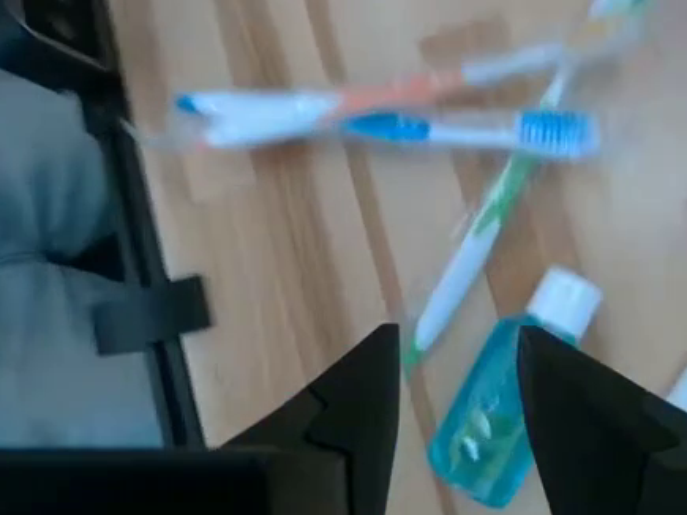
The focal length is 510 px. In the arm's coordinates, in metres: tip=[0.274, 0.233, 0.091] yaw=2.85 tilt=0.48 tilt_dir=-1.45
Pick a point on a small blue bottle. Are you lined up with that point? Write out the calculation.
Small blue bottle: at (493, 414)
Going straight down, the gripper lands at: (489, 321)
Offset right in the picture: about 0.002 m
Offset up in the picture: about -0.034 m
Picture right, in the arm's axes = (cos(yaw), sin(yaw)) = (cos(2.85), sin(2.85)) = (-0.958, 0.287)
Picture up, in the arm's axes = (-sin(yaw), cos(yaw)) = (-0.287, -0.958)
Move = offset right * picture right + offset up * picture up = 0.002 * (-0.958, 0.287) + (-0.034) * (-0.287, -0.958) = (0.008, 0.033) m
Goal = tip + move = (0.274, 0.233) + (0.008, 0.033) = (0.282, 0.266) m
Length of the move = sqrt(0.008^2 + 0.033^2) = 0.034 m
Lined up (within 0.02 m)? 0.034 >= 0.02, so no
